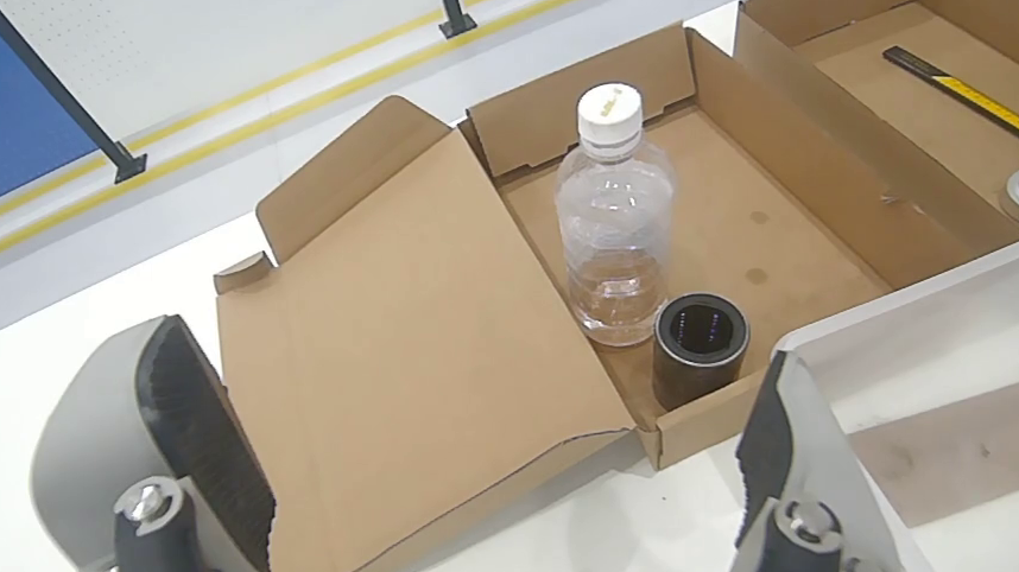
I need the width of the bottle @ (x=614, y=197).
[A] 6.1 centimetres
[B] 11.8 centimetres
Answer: [A] 6.1 centimetres
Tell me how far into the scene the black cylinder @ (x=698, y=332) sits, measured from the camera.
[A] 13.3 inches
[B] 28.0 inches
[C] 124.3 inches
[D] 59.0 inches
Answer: [A] 13.3 inches
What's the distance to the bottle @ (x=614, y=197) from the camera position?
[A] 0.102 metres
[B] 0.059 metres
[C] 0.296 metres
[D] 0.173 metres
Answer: [C] 0.296 metres
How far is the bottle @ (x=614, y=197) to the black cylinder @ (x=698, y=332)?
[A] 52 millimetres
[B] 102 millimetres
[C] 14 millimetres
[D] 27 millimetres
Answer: [B] 102 millimetres
